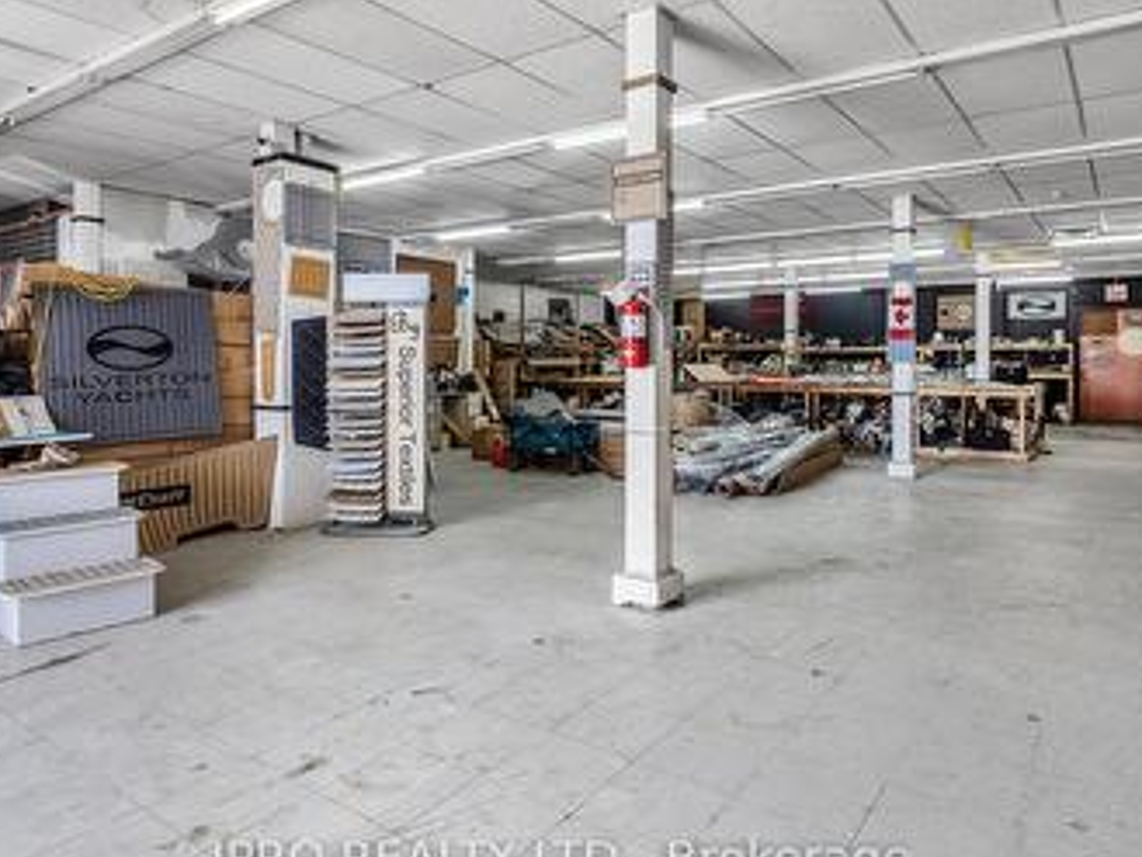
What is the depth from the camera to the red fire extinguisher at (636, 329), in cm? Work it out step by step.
Edges: (635, 290), (636, 369)
Physical size parallel to the image plane ≈ 39.6 cm
Apparent size = √((636 − 635)² + (369 − 290)²) = 79 px
Focal length ≈ 790 px
Depth = focal length × physical size / apparent size = 790 × 39.6 / 79 = 396.0 cm
